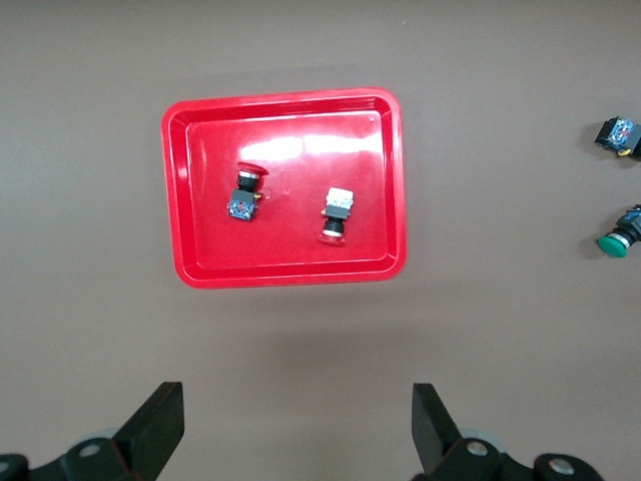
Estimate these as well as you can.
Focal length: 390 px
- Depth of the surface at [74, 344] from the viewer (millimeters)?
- 608 mm or so.
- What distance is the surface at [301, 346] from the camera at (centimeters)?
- Approximately 59.3 cm.
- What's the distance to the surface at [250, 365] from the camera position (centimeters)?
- 60.0 cm.
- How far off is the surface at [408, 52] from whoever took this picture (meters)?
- About 0.538 m.
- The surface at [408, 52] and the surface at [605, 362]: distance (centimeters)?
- They're about 54.1 cm apart.
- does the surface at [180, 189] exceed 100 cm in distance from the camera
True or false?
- False
